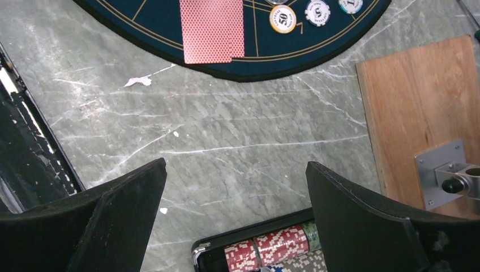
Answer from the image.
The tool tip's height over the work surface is 200 millimeters.
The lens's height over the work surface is 346 millimeters.
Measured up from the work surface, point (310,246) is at 45 millimeters.
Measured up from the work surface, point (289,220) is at 22 millimeters.
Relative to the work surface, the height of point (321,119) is 0 millimeters.
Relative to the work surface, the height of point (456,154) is 16 millimeters.
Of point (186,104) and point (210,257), point (210,257) is higher.
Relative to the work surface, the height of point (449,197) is 15 millimeters.
